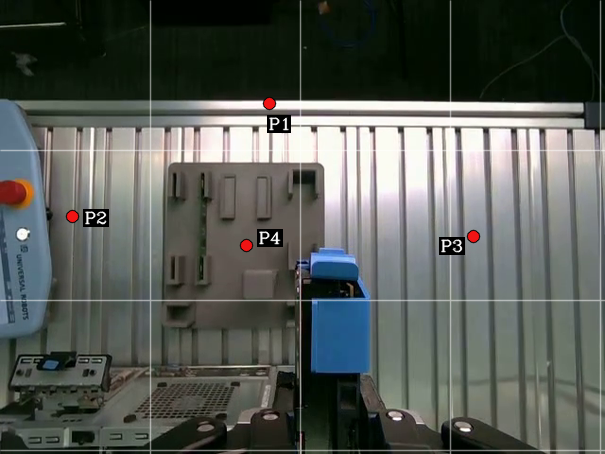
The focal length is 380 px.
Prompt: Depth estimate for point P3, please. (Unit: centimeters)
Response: about 50.8 centimetres

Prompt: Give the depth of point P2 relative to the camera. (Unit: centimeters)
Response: about 49.5 centimetres

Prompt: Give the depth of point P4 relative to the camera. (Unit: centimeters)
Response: about 49.0 centimetres

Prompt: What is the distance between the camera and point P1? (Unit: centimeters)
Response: about 50.8 centimetres

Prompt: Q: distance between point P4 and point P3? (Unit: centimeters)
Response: about 30.7 centimetres

